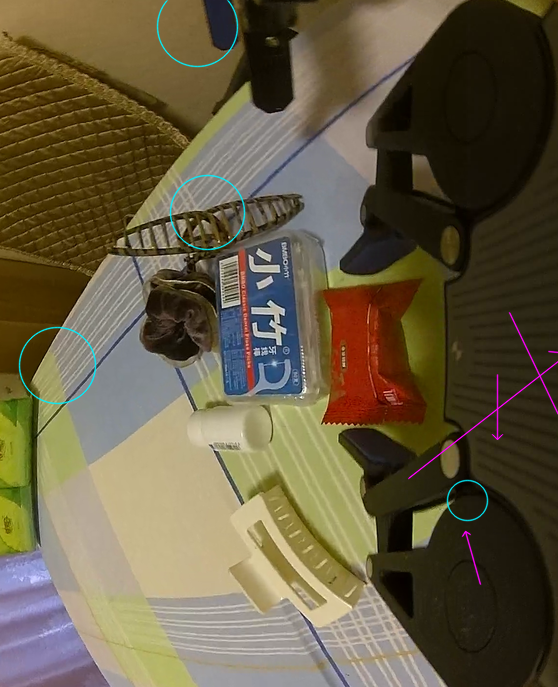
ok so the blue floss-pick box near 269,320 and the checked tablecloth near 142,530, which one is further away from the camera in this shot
the checked tablecloth
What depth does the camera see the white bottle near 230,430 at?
0.193m
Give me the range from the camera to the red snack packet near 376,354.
0.136m
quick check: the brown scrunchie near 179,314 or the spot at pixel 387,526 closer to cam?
the spot at pixel 387,526
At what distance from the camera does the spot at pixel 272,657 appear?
0.195m
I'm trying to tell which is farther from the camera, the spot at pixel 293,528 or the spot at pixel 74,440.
the spot at pixel 74,440
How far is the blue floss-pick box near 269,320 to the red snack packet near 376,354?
0.058m
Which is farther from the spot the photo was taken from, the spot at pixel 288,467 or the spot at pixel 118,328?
the spot at pixel 118,328
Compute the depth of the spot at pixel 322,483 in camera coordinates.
0.188m
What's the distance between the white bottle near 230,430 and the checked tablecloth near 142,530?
0.165m
